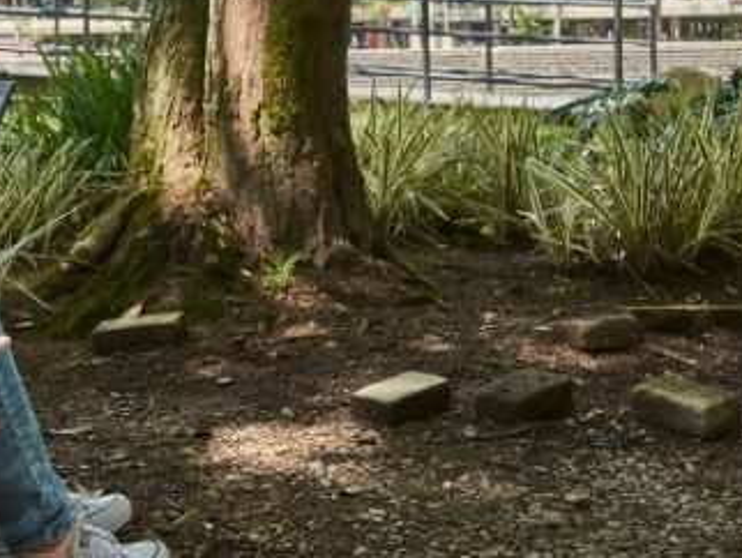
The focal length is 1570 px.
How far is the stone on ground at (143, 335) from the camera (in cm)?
450.6
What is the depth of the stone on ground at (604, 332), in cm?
433.6
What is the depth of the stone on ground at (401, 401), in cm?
375.8
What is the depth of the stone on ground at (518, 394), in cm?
370.5
